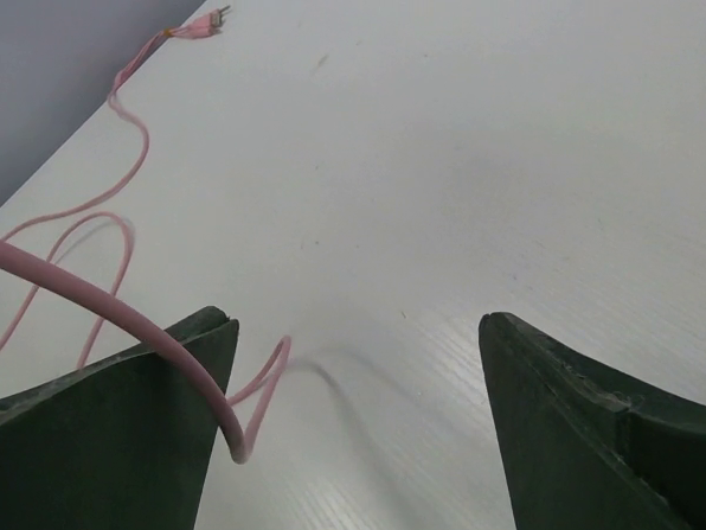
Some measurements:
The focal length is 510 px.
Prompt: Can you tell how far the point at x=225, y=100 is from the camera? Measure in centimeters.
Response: 50.0 centimeters

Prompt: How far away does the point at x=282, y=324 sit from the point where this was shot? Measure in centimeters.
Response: 34.1 centimeters

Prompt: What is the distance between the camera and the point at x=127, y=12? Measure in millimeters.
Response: 623 millimeters

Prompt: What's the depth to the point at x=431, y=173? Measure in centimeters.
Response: 34.4 centimeters

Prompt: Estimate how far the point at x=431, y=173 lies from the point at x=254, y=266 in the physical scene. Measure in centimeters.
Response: 14.4 centimeters

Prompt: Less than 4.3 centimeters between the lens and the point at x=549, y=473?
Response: no

